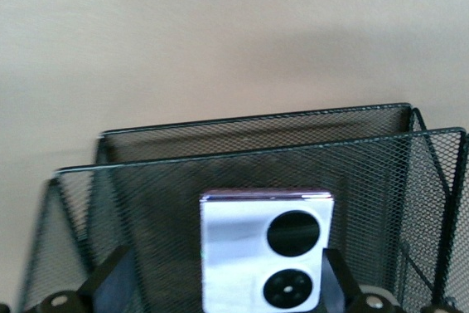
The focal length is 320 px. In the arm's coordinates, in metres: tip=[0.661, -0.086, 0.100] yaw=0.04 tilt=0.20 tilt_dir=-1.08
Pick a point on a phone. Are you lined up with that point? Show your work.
Phone: pixel (263, 237)
Spot straight below the gripper: (229, 236)
Error right in the image ≈ 0.019 m
Error up in the image ≈ -0.002 m
Image right, in the arm's axes = (cos(yaw), sin(yaw)) = (cos(0.04), sin(0.04)) = (0.999, 0.040)
Image up, in the arm's axes = (-sin(yaw), cos(yaw)) = (-0.040, 0.999)
Move = error right × image right + error up × image up = 0.019 × (0.999, 0.040) + (-0.002) × (-0.040, 0.999) = (0.019, -0.001) m
New position = tip + move = (0.661, -0.086) + (0.019, -0.001) = (0.680, -0.087) m
Length of the move = √(0.019² + (-0.001)²) = 0.019 m
Lined up (within 0.02 m)? 0.019 < 0.02, so yes
